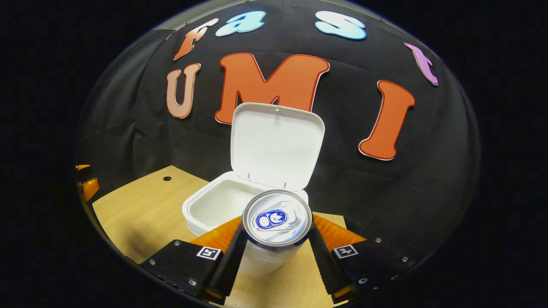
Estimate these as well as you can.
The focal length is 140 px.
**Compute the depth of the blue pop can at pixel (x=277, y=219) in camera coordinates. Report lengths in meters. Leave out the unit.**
0.109

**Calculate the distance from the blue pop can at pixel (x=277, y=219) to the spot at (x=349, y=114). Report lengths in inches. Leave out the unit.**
13.9

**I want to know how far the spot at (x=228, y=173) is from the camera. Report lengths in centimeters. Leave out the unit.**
30.7

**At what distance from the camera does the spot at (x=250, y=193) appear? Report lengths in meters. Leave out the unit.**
0.300

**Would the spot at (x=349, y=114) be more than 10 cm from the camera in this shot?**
yes

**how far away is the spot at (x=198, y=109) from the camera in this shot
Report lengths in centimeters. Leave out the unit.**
43.0

